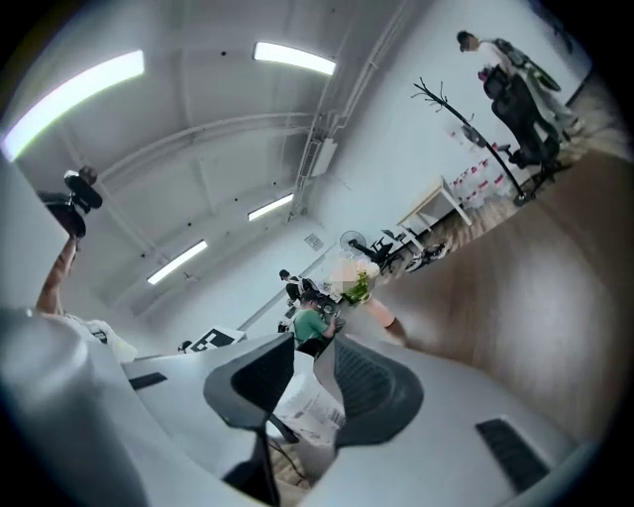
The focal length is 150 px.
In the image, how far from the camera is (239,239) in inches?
138.91

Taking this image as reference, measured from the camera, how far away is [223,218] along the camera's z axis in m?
2.744

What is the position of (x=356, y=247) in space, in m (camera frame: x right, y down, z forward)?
(0.824, -0.254, 3.116)

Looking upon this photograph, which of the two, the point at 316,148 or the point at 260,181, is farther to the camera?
the point at 260,181

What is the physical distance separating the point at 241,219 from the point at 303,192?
6.263 feet

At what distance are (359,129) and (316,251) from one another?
3.159m

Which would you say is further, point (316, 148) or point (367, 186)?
point (367, 186)

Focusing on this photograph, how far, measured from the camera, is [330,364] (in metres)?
0.538

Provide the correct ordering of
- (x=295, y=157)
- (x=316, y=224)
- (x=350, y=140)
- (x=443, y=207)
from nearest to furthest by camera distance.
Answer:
(x=443, y=207), (x=350, y=140), (x=295, y=157), (x=316, y=224)

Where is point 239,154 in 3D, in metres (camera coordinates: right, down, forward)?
(-1.284, -1.717, 2.016)

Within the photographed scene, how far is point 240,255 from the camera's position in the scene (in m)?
3.605

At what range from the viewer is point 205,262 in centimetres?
312.5

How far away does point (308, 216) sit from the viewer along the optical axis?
4.768 metres

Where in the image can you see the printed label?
[312,421]

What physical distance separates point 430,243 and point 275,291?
344.4 cm

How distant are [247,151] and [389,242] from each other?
11.608ft

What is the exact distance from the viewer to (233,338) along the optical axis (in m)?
0.189

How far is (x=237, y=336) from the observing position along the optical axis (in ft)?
0.632
